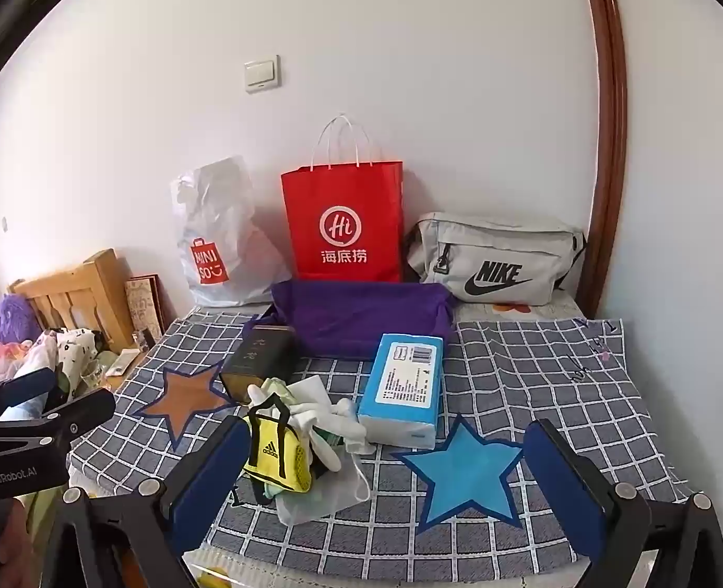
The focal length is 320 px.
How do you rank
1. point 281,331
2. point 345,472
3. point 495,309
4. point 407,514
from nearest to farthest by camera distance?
1. point 407,514
2. point 345,472
3. point 281,331
4. point 495,309

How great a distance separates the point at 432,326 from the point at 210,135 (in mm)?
712

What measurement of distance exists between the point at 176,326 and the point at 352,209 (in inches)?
18.17

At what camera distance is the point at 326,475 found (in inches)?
12.79

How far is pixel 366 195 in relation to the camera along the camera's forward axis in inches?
23.67

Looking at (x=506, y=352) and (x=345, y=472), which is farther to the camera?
(x=506, y=352)

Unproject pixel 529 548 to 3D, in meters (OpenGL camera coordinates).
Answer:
(0.166, -0.253, -0.215)

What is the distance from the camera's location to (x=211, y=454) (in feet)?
0.257

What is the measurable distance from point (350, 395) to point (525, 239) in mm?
457

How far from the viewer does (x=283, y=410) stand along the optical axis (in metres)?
0.332

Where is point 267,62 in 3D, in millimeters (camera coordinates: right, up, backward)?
(-229, 544, -589)

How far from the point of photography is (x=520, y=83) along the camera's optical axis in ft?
1.783

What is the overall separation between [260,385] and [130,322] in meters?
0.871

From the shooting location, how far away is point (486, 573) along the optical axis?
202 mm

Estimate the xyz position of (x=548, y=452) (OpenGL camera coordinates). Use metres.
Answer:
(0.058, -0.048, -0.079)

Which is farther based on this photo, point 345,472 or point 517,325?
point 517,325

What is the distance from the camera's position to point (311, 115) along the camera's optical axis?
65.1 centimetres

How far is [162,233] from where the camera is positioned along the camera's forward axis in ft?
2.761

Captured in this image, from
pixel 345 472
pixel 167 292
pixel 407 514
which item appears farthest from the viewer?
pixel 167 292

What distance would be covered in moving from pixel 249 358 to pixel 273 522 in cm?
23.1

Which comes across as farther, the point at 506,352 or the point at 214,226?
the point at 214,226

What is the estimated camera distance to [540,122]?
57.5cm

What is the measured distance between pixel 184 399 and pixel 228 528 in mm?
248
